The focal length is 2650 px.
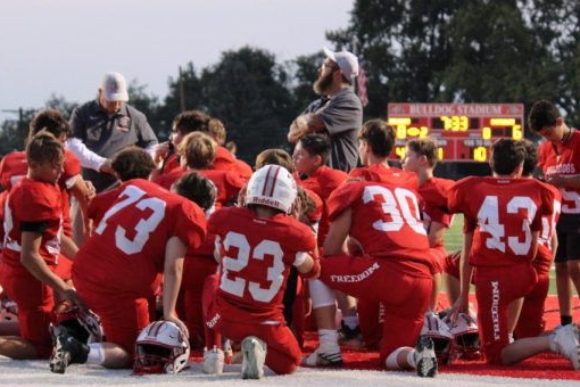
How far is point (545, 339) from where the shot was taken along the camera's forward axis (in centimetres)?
1517

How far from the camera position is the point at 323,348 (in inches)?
611

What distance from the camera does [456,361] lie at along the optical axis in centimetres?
1607

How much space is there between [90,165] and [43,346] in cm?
362

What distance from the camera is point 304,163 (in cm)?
1786

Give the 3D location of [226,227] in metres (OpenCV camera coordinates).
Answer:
(-0.35, 0.19, 14.77)

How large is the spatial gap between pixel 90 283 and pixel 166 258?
1.62ft

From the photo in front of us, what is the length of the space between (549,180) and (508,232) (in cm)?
282

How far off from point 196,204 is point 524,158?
7.12 ft

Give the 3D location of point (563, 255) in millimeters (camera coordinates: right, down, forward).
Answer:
(1881, 426, 18197)

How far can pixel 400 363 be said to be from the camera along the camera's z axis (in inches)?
591

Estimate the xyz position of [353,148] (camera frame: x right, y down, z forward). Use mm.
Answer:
(471, -335, 19733)

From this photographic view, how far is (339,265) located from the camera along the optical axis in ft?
50.9

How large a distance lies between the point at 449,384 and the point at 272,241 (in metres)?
1.38

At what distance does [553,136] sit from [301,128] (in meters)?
1.76

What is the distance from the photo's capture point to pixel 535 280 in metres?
15.9

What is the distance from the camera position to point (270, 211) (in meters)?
14.9

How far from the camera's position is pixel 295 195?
49.4ft

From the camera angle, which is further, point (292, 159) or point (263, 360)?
point (292, 159)

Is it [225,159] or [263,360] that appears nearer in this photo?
[263,360]

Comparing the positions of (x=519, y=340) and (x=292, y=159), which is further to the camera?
(x=292, y=159)
